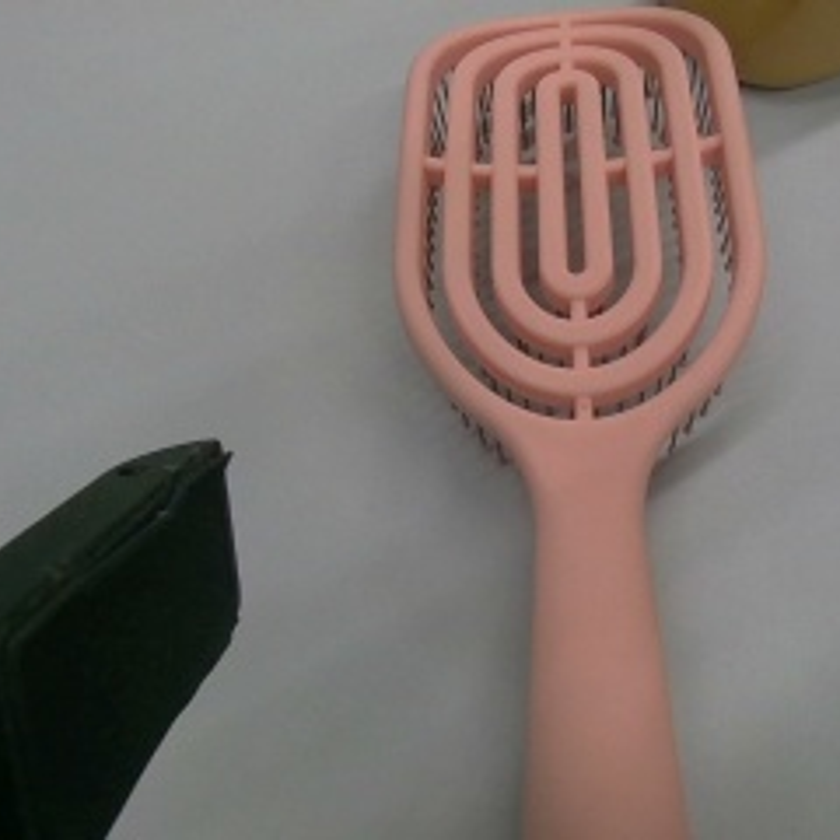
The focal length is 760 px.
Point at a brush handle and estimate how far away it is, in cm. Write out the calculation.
Position in the image: (603, 785)
Opposite edges: (533, 651), (663, 651)
Span in pixels = 663 - 533 = 130 px
Physical span: about 2.1 cm
Depth = focal length * physical span / span in pixels = 760 * 2.1 / 130 = 12.3 cm
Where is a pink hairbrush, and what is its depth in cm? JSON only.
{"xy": [582, 250], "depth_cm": 16.0}
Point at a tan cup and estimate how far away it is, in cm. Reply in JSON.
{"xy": [799, 40], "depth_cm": 19.8}
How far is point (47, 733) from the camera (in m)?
0.060
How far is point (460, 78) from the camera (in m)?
0.169
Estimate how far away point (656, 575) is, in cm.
15.8
